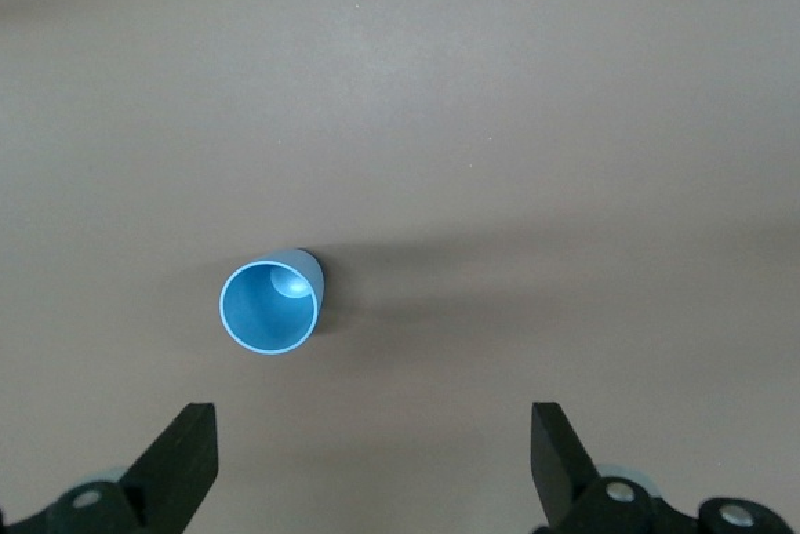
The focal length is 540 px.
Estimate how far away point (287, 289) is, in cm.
53.5
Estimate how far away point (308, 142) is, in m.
0.521
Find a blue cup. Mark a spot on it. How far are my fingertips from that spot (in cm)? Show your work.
Where the fingertips would meet: pixel (376, 413), depth ≈ 16.4 cm
Blue cup: pixel (272, 298), depth ≈ 51.7 cm
Ahead = object depth − fingertip depth = 51.7 − 16.4 = 35.3 cm
Right of the fingertips ≈ -12.3 cm
Down from the fingertips ≈ 2.2 cm
Straight-line distance = √(ahead² + right² + down²) = √(35.3² + (-12.3)² + 2.2²) = 37.4 cm
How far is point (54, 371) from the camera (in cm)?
55.3
